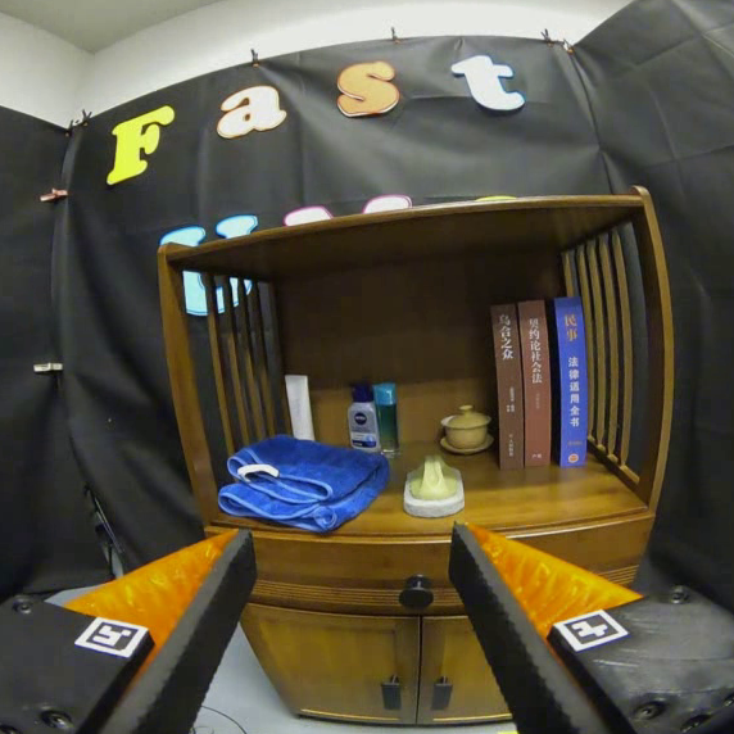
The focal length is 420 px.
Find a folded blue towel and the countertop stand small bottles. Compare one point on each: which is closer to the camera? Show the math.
Folded blue towel: at (306, 480), depth ~ 49.1 cm
Countertop stand small bottles: at (366, 420), depth ~ 72.6 cm
Compare the depths: 49.1 < 72.6
Answer: folded blue towel
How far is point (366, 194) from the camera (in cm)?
107.0
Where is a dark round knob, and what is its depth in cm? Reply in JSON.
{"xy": [415, 592], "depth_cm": 39.8}
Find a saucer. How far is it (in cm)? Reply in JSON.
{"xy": [466, 429], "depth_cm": 64.2}
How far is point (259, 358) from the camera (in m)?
0.715
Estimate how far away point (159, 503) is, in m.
1.253
